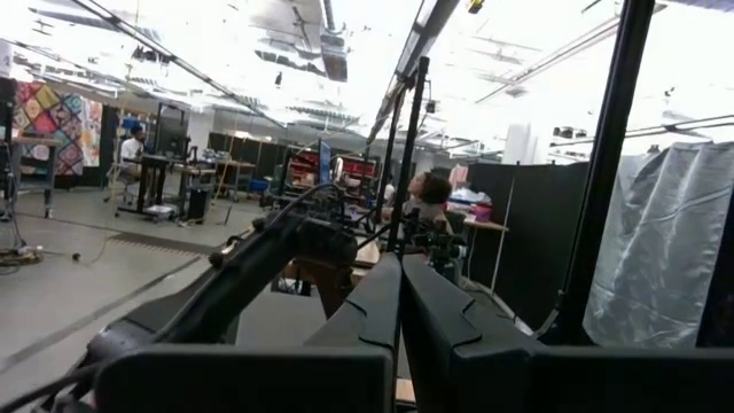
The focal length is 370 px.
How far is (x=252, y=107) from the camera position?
17.381ft

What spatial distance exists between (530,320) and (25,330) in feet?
12.335

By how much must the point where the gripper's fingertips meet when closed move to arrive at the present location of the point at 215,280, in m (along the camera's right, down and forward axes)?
(-0.150, 0.045, 0.227)

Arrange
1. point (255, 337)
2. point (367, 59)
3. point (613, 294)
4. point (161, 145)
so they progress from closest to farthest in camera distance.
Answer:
1. point (255, 337)
2. point (613, 294)
3. point (367, 59)
4. point (161, 145)

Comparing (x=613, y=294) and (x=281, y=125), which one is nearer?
(x=613, y=294)

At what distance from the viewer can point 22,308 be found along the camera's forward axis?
2485mm

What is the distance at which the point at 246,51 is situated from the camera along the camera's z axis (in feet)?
16.702

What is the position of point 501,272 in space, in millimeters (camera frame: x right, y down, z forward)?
(1440, 684, 4032)

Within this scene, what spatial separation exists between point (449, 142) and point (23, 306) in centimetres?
473.0

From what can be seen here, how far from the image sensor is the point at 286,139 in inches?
217.55

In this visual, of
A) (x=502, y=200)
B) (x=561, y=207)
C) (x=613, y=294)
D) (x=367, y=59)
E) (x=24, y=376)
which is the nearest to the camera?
(x=24, y=376)

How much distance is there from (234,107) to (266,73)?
68.8 cm

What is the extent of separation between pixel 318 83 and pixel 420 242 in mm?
3867

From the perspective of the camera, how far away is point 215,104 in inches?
210.94

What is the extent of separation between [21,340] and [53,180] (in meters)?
3.805

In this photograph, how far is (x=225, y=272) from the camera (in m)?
0.346

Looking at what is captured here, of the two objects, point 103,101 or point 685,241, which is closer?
point 685,241

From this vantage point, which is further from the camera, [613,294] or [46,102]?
[46,102]

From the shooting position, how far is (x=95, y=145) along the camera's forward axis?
538.3 cm

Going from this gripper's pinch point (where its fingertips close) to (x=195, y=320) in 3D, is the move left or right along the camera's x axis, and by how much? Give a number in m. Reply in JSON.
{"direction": "left", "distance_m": 0.153}

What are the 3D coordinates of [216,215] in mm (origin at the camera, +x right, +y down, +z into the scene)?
(-2433, 89, 5890)

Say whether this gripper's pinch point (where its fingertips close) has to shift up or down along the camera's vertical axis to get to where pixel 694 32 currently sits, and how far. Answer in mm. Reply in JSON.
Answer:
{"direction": "up", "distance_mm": 1454}

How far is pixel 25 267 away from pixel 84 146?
2.835 metres

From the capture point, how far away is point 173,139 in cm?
528.8

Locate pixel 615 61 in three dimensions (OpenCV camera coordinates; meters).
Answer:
(0.416, -0.250, 0.621)

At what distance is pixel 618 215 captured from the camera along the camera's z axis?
2596mm

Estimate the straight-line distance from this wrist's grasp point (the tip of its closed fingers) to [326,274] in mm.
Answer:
399
